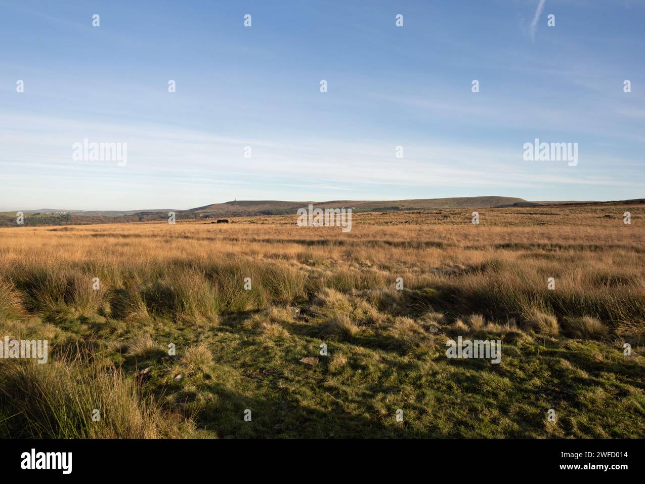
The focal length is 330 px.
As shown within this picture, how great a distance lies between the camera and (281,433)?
3324 millimetres

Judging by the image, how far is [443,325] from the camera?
650 cm

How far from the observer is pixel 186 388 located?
4028mm

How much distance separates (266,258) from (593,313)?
10499mm

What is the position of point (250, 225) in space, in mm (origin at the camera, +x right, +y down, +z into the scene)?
(-12911, -2998, 59822)

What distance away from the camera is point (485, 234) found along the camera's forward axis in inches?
1195

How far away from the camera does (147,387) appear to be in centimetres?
405

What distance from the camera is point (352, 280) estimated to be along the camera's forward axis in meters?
9.64

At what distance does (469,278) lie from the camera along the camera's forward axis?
349 inches

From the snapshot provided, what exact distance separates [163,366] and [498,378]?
176 inches

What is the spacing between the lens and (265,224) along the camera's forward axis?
60.2 meters

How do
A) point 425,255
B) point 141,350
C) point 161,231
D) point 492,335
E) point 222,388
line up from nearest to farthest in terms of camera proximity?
point 222,388, point 141,350, point 492,335, point 425,255, point 161,231

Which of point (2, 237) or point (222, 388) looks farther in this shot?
point (2, 237)

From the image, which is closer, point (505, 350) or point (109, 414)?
point (109, 414)

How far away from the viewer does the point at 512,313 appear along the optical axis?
691 centimetres

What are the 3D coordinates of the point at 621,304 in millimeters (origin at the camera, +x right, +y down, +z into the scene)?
(5752, 1195, 6406)

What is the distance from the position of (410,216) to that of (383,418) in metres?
64.1

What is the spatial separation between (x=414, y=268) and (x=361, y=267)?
2.03 meters

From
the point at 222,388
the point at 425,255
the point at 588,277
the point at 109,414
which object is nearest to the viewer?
the point at 109,414

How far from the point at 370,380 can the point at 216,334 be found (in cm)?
307

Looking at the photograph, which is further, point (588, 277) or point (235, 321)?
point (588, 277)

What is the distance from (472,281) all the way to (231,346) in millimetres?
6027

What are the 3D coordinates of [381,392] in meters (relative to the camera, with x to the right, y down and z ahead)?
(0.71, 1.83, 4.05)
